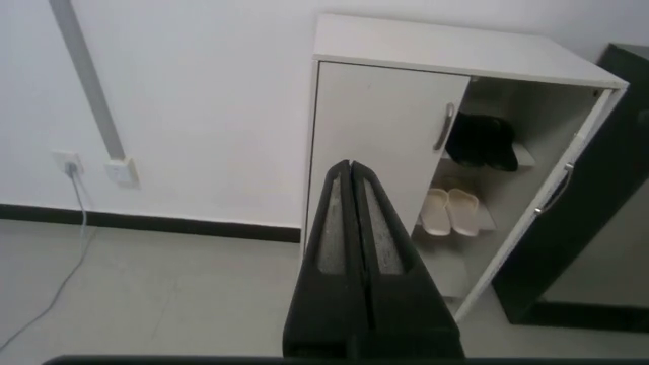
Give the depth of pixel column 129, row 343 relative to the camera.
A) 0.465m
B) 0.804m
B
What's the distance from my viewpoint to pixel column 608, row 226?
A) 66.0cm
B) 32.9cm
A
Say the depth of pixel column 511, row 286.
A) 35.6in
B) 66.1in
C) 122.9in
A
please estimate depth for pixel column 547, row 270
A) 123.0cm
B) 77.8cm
B
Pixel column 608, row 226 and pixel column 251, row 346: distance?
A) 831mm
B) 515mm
A
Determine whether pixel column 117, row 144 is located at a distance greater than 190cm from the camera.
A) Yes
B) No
B
